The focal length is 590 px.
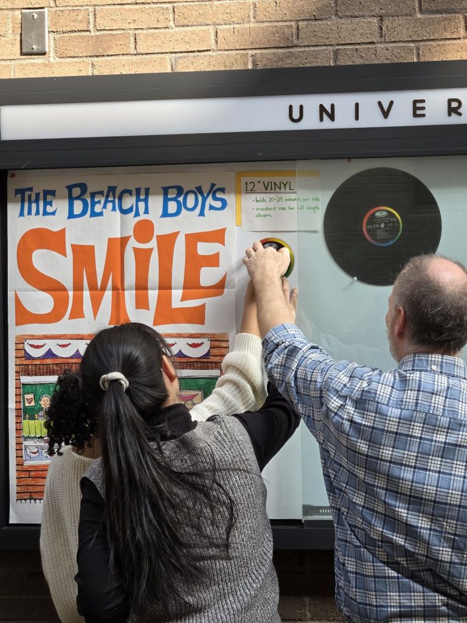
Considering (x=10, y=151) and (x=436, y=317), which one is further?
(x=10, y=151)

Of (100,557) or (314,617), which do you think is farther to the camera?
(314,617)

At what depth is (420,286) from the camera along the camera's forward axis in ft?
5.10

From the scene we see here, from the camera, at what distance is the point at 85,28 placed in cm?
261

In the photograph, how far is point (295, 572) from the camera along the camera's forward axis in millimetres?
2592

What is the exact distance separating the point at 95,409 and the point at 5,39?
1938mm

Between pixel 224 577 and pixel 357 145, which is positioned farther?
pixel 357 145

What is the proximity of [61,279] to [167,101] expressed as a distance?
0.89m

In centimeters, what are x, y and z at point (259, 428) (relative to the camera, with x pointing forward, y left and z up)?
(163, -7, -32)

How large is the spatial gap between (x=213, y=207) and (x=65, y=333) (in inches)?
33.6

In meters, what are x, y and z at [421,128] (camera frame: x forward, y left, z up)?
(2.39, -0.76, 0.74)

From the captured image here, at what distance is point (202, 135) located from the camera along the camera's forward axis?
8.00 ft

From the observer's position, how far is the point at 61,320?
2.58 metres

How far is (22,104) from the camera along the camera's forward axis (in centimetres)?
251

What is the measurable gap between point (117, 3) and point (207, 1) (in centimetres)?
40

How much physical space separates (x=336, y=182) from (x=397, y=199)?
270 mm

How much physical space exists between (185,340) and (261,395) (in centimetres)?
59

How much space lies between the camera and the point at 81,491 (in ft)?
5.20

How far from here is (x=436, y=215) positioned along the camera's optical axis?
8.17ft

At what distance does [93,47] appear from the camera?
2.60 m

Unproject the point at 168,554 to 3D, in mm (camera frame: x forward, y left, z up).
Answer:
(1361, 150, -563)
